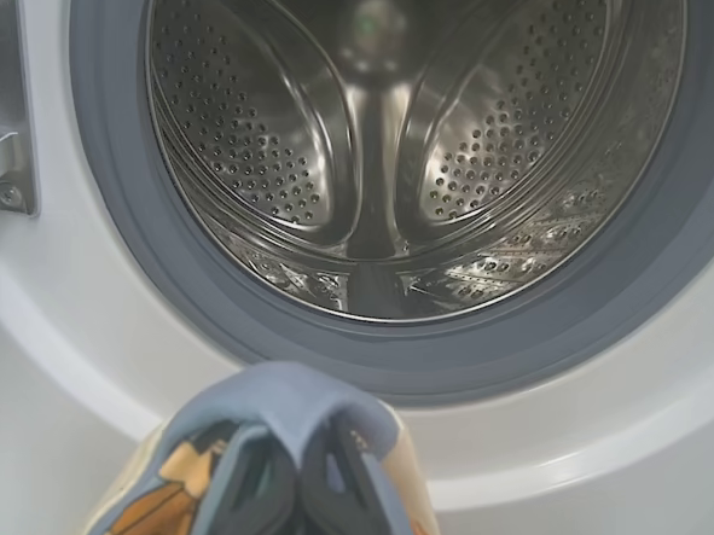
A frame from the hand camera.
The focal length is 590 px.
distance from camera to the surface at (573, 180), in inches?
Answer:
Depth: 23.7 in.
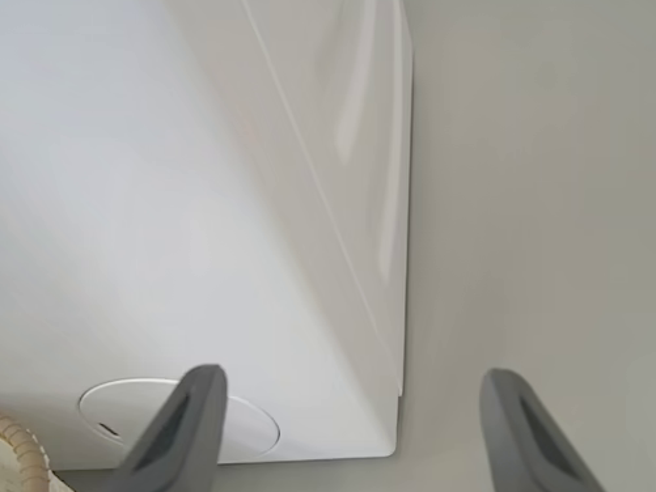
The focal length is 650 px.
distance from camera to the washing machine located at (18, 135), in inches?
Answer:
Depth: 7.3 in.
